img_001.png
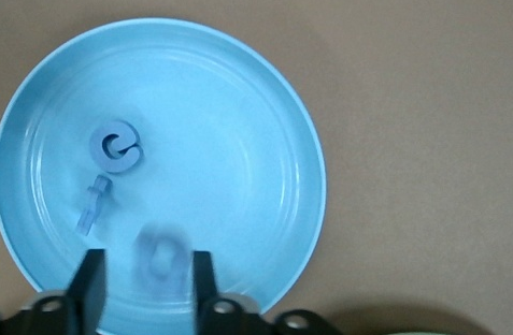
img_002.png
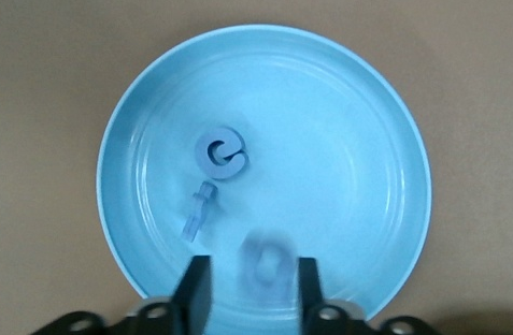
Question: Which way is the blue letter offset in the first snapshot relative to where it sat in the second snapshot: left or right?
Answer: left

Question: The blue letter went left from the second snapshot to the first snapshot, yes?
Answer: yes

